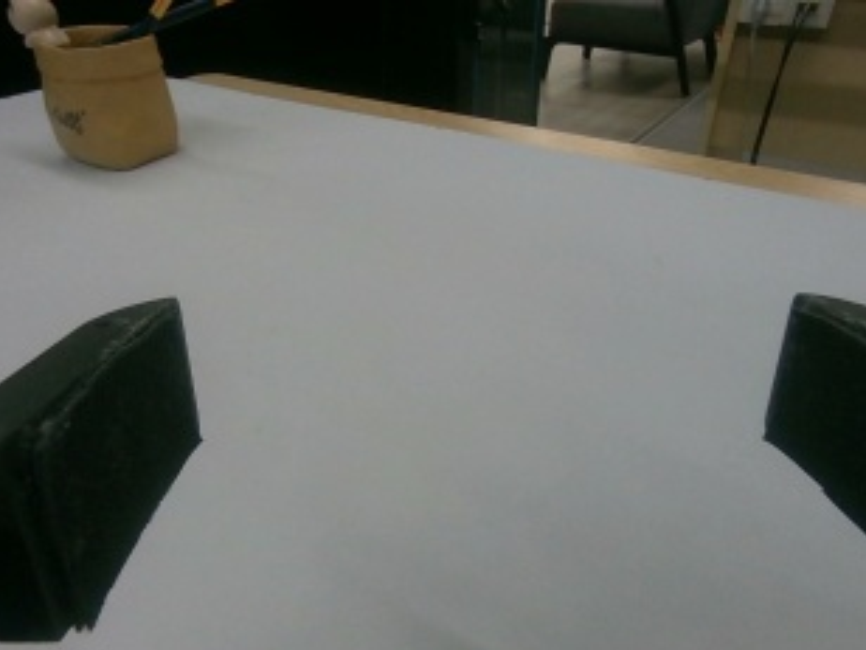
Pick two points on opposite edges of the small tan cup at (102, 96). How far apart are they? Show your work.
Real size ≈ 7.8 cm
Edge pixels: (46, 109), (164, 84)
Size in pixels = sqrt((164 - 46)^2 + (109 - 84)^2) = 121 px
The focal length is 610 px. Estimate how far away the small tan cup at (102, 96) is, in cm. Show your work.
Depth = focal length * real size / size in pixels = 610 * 7.8 / 121 = 39.3 cm
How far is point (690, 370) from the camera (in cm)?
22.8
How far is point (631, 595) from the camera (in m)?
0.16
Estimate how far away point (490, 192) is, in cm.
37.1
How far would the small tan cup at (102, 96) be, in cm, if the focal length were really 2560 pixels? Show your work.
Depth = focal length * real size / size in pixels = 2560 * 7.8 / 121 = 165.0 cm
